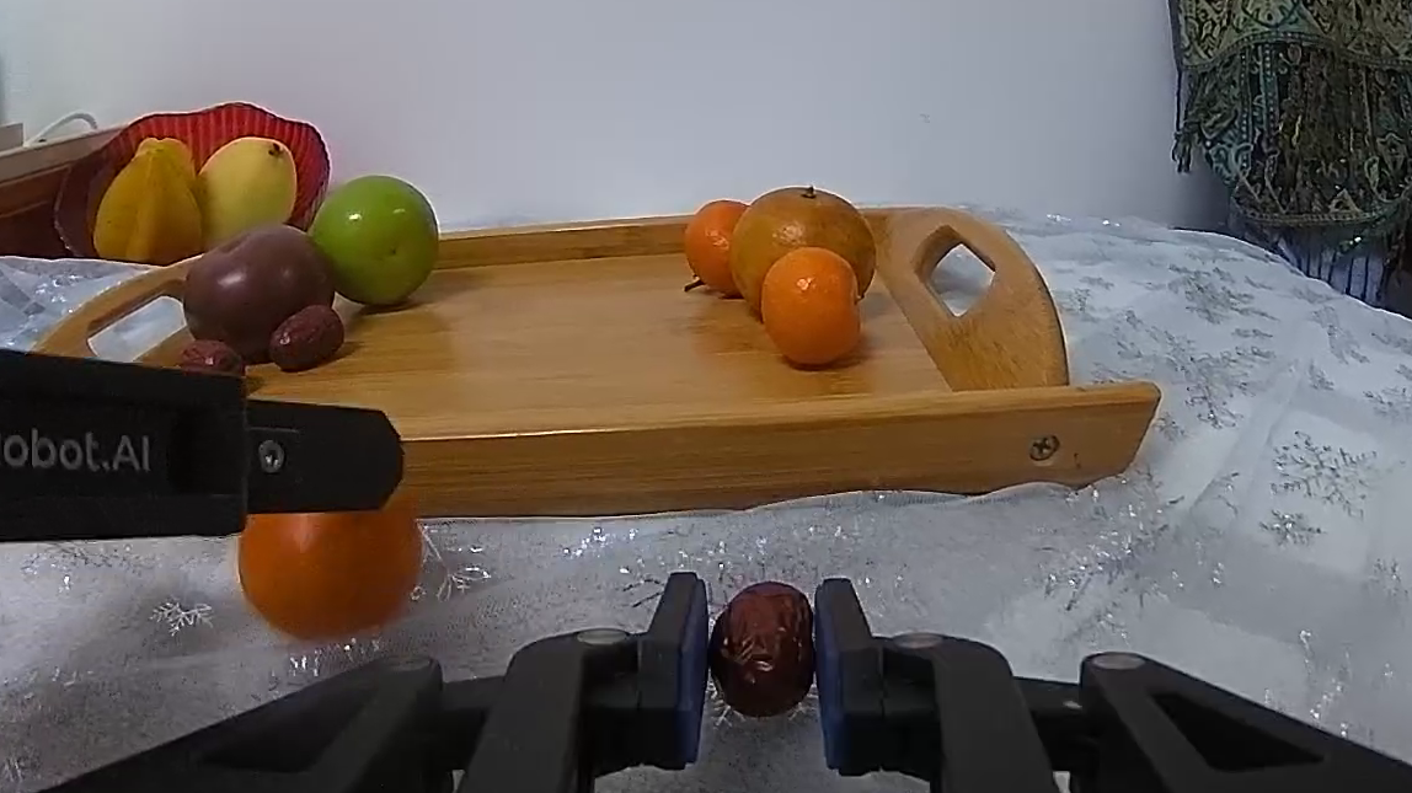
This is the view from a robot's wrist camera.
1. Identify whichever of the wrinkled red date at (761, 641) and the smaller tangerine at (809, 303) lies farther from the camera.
The smaller tangerine
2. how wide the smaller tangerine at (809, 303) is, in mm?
30 millimeters
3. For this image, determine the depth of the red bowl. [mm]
512 millimeters
